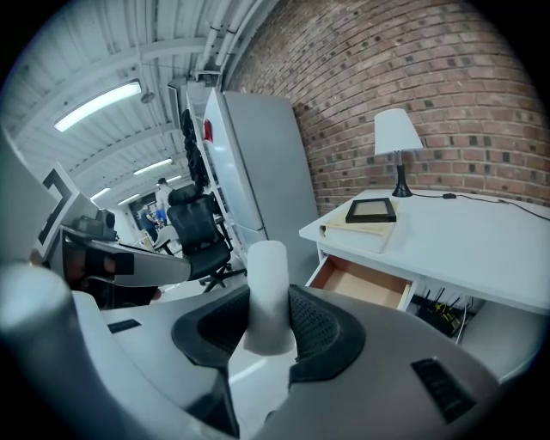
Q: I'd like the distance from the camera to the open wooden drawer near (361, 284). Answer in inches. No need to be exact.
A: ~15 in
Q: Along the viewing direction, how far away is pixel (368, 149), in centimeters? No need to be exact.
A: ~58 cm
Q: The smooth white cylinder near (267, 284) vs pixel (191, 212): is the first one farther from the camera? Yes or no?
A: no
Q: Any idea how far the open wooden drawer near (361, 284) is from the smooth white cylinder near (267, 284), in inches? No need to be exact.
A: ~19 in
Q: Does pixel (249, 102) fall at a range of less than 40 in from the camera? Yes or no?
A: yes
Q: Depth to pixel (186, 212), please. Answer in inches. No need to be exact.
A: ~50 in
